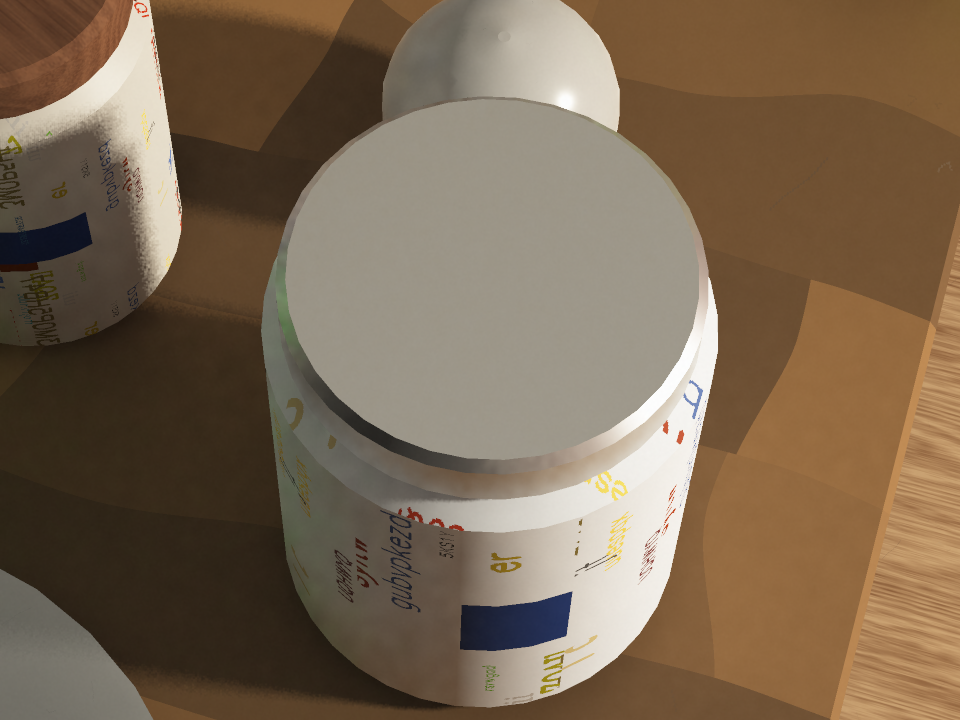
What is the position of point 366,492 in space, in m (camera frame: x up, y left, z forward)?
(-0.025, 0.021, 0.491)

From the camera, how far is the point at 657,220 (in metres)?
0.498

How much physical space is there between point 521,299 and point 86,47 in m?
0.109

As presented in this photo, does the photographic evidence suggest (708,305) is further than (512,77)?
No

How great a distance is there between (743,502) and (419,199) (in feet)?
0.468

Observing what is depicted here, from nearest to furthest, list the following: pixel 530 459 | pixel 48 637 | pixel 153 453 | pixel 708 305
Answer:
1. pixel 530 459
2. pixel 708 305
3. pixel 48 637
4. pixel 153 453

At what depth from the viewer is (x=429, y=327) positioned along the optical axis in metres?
0.486

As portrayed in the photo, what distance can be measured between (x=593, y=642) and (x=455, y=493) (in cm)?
8.7

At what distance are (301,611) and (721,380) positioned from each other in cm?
11.5

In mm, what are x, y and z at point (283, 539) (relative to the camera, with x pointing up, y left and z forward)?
(-41, 45, 596)

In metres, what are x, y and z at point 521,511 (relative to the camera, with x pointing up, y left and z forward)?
(-0.028, -0.008, 0.488)

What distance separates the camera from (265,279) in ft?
2.061

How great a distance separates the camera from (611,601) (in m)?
0.541

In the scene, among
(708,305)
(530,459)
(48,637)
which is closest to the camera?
(530,459)

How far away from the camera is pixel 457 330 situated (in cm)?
48.6

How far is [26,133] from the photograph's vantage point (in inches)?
21.11

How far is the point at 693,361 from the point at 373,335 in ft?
0.198

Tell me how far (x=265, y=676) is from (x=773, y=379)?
0.140 m

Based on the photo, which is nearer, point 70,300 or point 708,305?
point 708,305

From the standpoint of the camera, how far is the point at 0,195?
21.72 inches

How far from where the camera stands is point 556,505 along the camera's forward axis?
488 millimetres

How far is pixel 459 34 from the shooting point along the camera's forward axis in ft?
1.957

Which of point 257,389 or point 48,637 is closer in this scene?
point 48,637
